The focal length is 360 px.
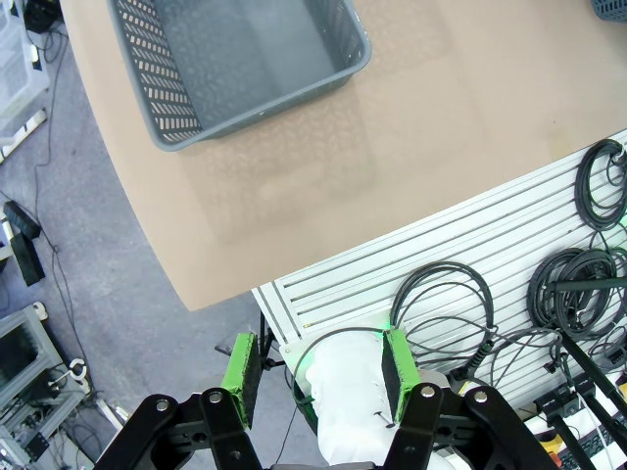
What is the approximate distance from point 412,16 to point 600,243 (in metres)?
0.600

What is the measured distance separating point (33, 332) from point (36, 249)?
44.6cm

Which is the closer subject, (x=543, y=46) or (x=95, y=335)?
(x=543, y=46)

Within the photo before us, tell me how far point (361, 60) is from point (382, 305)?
0.455 m

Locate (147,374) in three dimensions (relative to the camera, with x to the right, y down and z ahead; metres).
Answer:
(-0.846, 0.712, 1.600)

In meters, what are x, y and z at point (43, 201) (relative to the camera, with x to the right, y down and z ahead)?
(-1.329, -0.176, 1.398)

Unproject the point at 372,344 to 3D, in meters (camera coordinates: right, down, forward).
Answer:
(0.111, 0.194, 0.612)

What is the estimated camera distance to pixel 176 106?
14.71 inches

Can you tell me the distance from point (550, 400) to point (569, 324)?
8.59 inches

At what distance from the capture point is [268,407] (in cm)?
161.3

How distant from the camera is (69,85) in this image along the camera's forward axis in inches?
49.16

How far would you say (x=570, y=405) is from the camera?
0.604 metres

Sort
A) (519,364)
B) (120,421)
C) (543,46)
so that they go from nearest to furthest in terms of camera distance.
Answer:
1. (543,46)
2. (519,364)
3. (120,421)

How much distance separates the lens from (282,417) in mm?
1626

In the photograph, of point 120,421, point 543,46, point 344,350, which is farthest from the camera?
point 120,421

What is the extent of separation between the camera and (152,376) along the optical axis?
1601 millimetres

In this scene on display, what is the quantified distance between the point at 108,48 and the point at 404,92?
0.420 m

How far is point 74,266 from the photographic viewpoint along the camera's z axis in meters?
1.476

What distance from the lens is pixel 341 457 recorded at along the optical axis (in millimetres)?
410

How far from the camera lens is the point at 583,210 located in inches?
21.63

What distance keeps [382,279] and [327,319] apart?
4.97 inches

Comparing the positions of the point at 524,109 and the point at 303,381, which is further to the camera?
the point at 303,381

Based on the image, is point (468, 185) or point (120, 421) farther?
point (120, 421)
